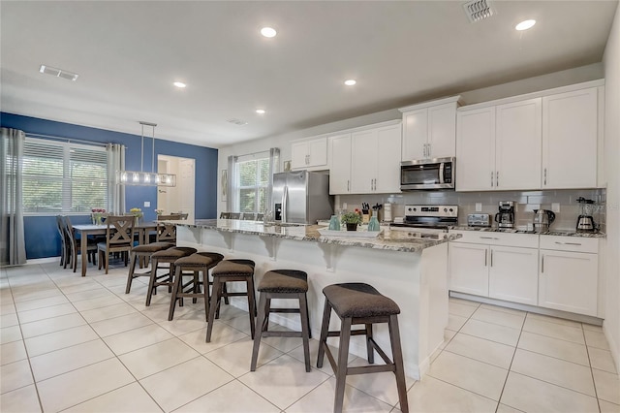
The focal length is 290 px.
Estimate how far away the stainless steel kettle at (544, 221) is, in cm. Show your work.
Opposite edges: (544, 209), (544, 233)
True size ≈ 27.0 cm
Size in pixels = 233 − 209 = 24 px
Depth = focal length × true size ÷ size in pixels = 290 × 27.0 ÷ 24 = 326.2 cm
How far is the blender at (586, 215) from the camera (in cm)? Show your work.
Opposite edges: (584, 197), (583, 232)
True size ≈ 37.2 cm
Size in pixels = √((584 − 583)² + (232 − 197)²) = 35 px
Depth = focal length × true size ÷ size in pixels = 290 × 37.2 ÷ 35 = 308.2 cm
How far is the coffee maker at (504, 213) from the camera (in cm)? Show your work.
Opposite edges: (505, 200), (506, 228)
True size ≈ 33.4 cm
Size in pixels = √((506 − 505)² + (228 − 200)²) = 28 px
Depth = focal length × true size ÷ size in pixels = 290 × 33.4 ÷ 28 = 345.9 cm
